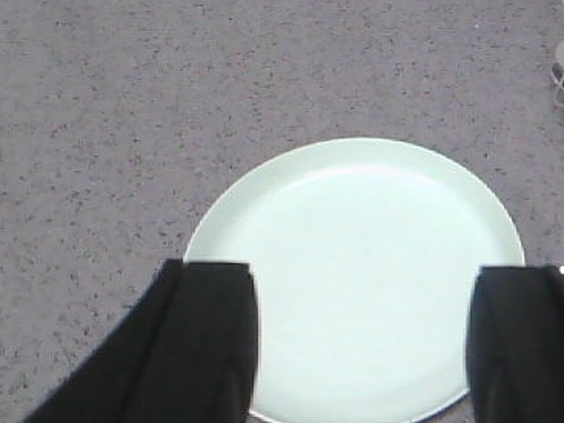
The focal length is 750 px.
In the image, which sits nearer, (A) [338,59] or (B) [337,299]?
(B) [337,299]

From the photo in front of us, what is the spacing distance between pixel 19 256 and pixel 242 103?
168 mm

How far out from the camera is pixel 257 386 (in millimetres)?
386

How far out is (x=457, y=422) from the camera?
363 millimetres

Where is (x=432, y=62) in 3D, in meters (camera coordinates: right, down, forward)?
(0.106, -0.105, 0.519)

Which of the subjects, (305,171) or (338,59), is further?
(338,59)

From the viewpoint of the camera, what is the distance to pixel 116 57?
57.4cm

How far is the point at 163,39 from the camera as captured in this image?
1.903 ft

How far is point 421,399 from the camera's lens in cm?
36.7

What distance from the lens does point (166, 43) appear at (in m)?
0.58

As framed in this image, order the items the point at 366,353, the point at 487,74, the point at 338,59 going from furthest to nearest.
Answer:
the point at 338,59 > the point at 487,74 > the point at 366,353

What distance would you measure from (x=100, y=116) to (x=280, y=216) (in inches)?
6.55

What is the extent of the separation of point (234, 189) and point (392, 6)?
21.7cm

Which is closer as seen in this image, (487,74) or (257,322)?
(257,322)

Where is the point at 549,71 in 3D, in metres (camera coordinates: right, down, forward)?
(0.183, -0.095, 0.496)

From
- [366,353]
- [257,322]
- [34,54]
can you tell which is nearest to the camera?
[257,322]

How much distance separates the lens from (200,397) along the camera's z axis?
8.8 centimetres

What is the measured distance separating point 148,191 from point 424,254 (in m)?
0.18

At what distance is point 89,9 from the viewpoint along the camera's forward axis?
61.8cm

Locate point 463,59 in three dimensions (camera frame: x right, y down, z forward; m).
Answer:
(0.128, -0.107, 0.516)

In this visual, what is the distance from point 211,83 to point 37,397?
0.772 ft

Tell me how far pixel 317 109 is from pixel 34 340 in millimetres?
220

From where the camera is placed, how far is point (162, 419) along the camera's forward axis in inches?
3.35
